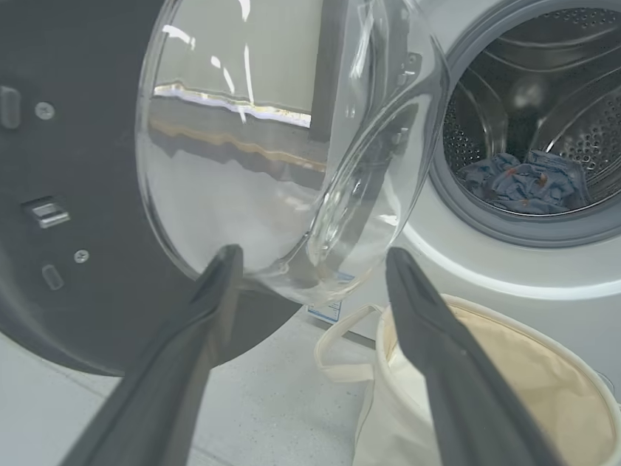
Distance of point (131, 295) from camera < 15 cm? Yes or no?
no

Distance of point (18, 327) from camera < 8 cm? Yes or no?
no

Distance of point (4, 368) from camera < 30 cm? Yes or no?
no

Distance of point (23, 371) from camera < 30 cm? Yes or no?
no

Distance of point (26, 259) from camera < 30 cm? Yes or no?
yes

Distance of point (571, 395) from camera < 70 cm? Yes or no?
yes

